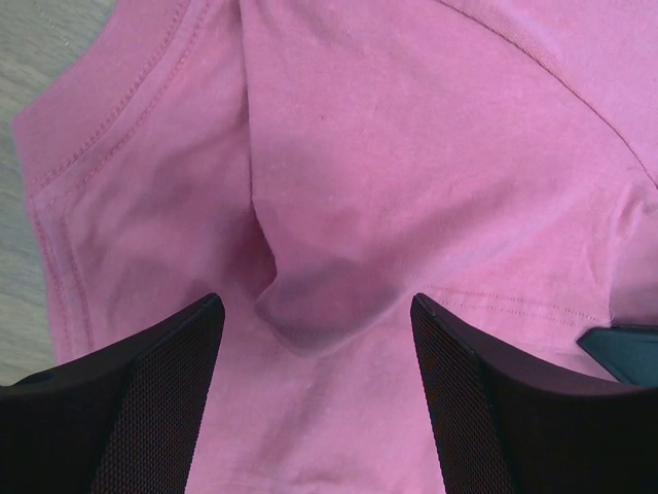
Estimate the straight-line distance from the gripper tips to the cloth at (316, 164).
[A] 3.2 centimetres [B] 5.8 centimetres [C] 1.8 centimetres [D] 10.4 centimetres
[B]
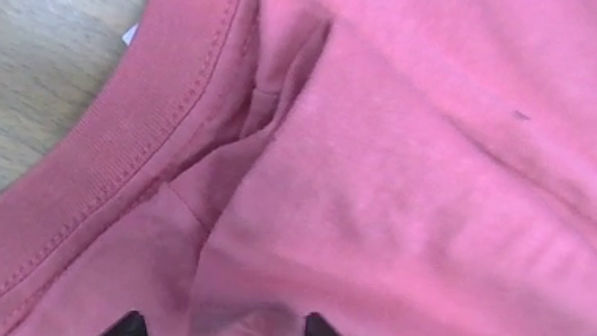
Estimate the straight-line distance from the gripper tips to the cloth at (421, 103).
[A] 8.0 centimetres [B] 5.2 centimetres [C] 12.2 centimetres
[A]
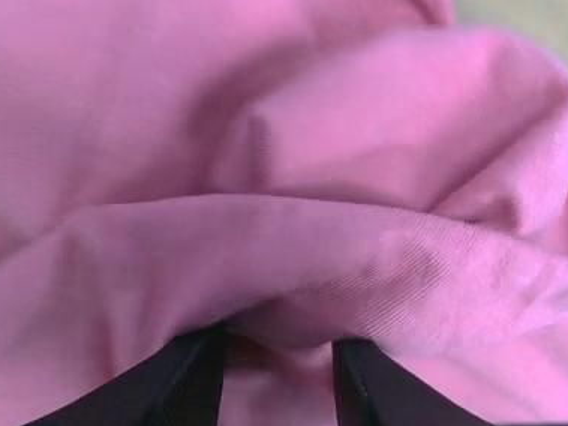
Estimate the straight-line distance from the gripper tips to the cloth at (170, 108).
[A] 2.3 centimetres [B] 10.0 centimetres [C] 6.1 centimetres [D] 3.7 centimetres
[C]
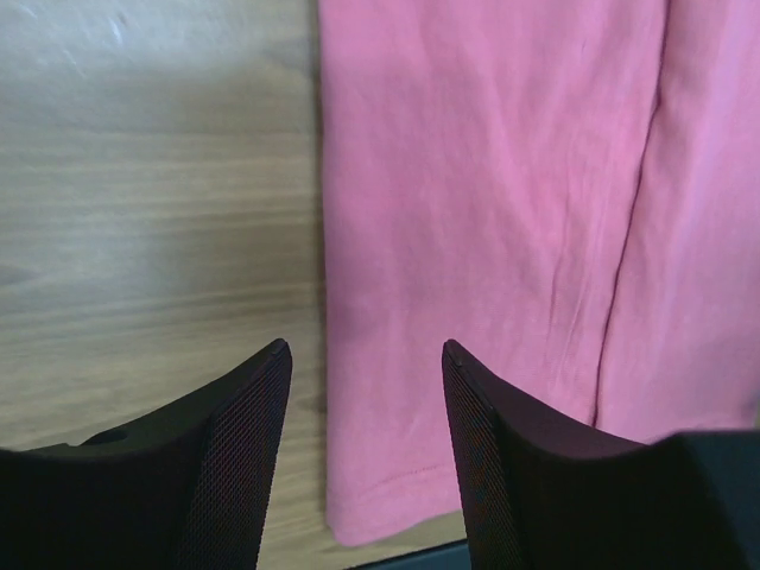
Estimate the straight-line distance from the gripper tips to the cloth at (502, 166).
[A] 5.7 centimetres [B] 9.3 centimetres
[B]
